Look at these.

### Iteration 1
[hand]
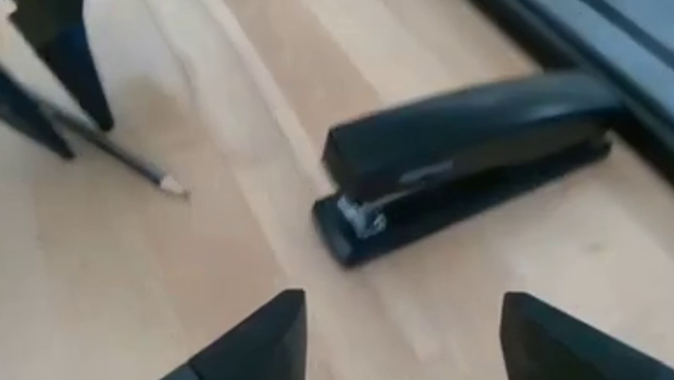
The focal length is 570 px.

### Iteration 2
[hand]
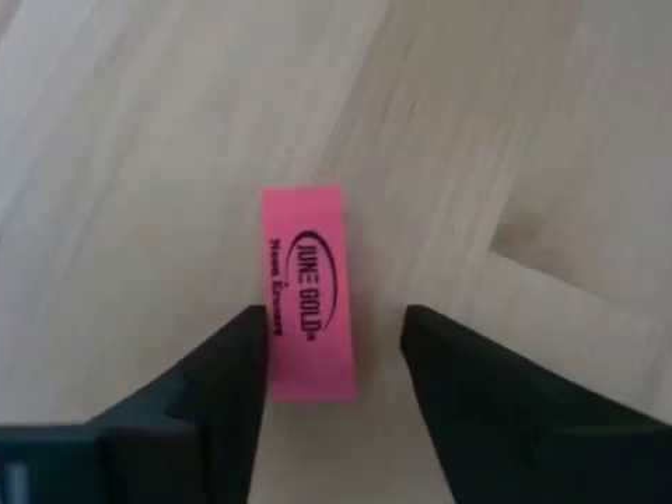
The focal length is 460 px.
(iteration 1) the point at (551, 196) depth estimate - 27 centimeters
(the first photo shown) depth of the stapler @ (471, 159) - 23 centimeters
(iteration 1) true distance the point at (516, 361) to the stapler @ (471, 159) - 15 centimeters
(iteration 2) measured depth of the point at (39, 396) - 9 centimeters
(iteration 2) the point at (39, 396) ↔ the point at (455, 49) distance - 12 centimeters
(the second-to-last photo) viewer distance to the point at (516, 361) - 10 centimeters
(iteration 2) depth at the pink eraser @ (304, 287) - 9 centimeters
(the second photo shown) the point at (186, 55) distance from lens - 10 centimeters
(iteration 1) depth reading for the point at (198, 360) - 8 centimeters
